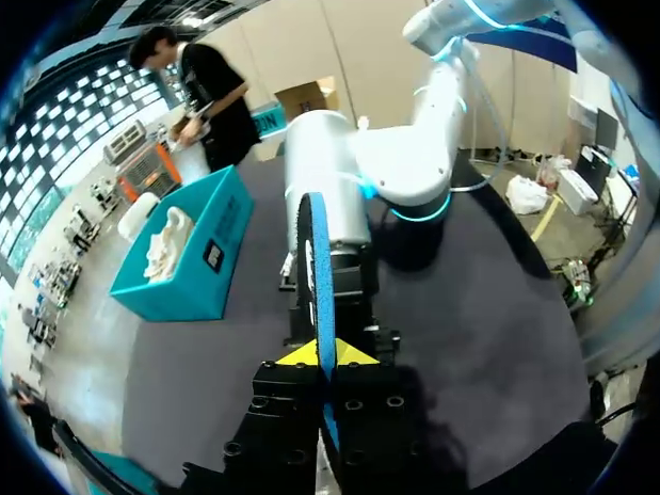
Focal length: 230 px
far object pixel column 291, row 95 vs pixel column 242, row 328:
pixel column 291, row 95
camera range to pixel column 263, row 243:
50 cm
nearest pick (pixel column 251, row 264, pixel column 269, row 351):
pixel column 269, row 351
pixel column 293, row 173 distance to camera:
25 cm
line length pixel column 291, row 95 to pixel column 263, row 243:
105 cm
pixel column 436, row 413 camera depth:
21 cm
